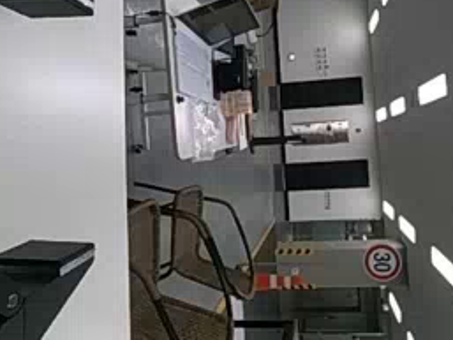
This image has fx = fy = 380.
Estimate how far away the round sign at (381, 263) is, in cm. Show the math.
Actual span ≈ 42.0 cm
Opposite edges: (365, 263), (401, 263)
Span in the image = 401 - 365 = 36 px
Distance = focal length * actual span / span in the image = 380 * 42.0 / 36 = 443.3 cm
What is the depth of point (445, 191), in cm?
480.6
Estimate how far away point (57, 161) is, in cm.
49.2
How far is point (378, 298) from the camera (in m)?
8.481
